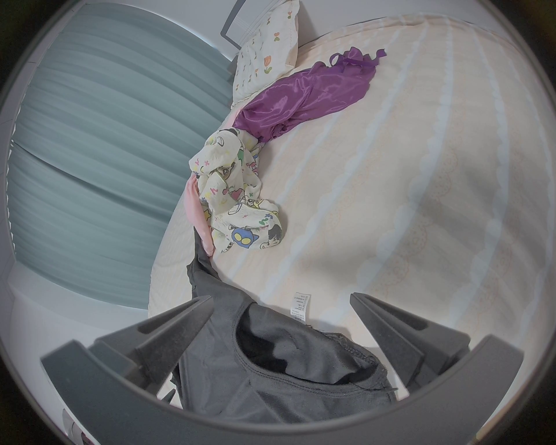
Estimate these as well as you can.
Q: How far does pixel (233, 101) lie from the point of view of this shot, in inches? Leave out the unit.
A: 33.1
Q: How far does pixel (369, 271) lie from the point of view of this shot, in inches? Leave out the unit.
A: 4.5
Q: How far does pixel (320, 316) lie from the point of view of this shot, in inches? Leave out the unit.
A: 5.0
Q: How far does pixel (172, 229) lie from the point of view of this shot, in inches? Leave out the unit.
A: 32.4
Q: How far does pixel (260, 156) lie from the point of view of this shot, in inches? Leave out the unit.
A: 12.5
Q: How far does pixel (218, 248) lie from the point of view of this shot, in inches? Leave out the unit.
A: 10.8
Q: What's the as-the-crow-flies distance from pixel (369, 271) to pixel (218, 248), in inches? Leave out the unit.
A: 9.9
